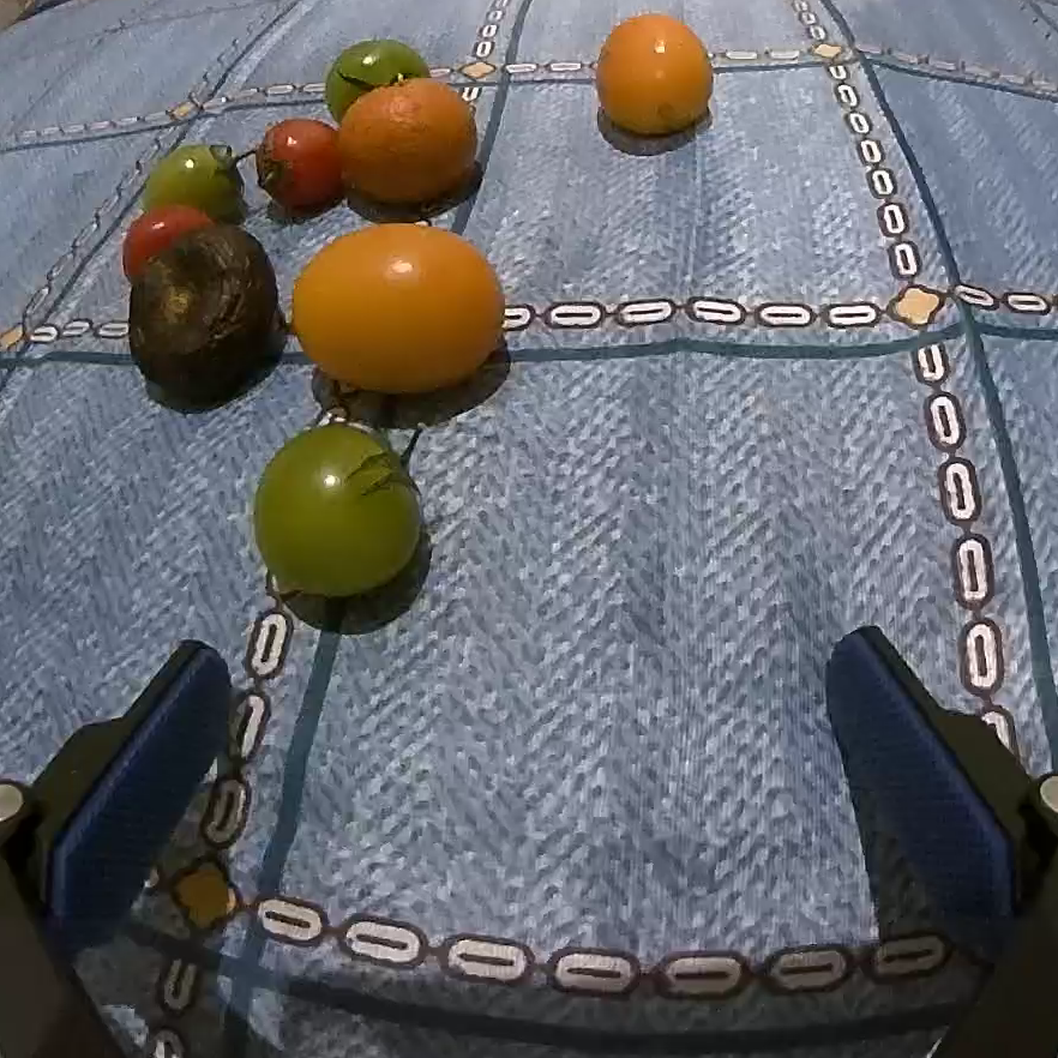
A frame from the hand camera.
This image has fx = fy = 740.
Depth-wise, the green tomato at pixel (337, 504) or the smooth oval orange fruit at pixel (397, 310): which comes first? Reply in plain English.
The green tomato, I think.
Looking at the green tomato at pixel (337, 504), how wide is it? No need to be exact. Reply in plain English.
Something like 1 inch.
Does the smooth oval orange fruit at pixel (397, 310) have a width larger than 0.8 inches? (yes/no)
Yes
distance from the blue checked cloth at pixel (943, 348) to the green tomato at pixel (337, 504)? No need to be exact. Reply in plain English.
Around 5 inches.
